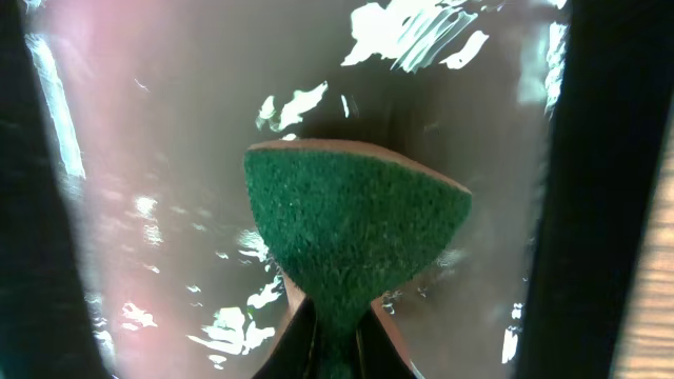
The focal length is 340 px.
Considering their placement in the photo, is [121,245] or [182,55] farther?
[121,245]

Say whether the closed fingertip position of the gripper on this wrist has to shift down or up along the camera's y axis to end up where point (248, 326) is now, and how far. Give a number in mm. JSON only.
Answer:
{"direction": "down", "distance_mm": 23}

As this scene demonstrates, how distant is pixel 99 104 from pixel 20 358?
0.091 meters

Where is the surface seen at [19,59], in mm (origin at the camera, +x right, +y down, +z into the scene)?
(-104, -42, 112)

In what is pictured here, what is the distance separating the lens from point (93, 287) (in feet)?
0.459

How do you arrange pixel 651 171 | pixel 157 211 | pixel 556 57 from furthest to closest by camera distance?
pixel 157 211
pixel 556 57
pixel 651 171

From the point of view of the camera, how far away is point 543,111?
0.110m

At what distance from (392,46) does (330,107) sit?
28 millimetres

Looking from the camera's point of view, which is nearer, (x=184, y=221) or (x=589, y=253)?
(x=589, y=253)

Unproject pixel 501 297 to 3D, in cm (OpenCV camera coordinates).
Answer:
(6.4, 4.2, 12.9)

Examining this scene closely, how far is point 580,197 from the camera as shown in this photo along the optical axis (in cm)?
10.1

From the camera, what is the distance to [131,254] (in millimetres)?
136

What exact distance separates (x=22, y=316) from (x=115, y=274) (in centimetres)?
3.0

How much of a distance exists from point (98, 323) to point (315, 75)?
0.137m

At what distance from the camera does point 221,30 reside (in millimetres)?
112

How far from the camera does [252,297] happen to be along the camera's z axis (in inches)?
5.43

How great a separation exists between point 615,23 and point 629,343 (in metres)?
0.121

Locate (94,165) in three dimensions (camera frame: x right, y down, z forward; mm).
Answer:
(-90, -8, 127)

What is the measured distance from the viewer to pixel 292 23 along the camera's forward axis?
11.0 cm

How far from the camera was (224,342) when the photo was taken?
5.70 inches

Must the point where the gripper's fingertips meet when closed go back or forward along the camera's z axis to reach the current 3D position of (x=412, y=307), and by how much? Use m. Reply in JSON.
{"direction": "forward", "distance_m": 0.039}

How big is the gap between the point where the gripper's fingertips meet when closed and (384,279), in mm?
25

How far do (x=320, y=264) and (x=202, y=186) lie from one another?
6.9cm

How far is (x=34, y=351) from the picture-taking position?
4.73 inches

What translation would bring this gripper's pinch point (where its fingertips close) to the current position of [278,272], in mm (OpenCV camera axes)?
(-22, -2, 39)

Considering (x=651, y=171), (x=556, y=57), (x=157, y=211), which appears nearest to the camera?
(x=651, y=171)
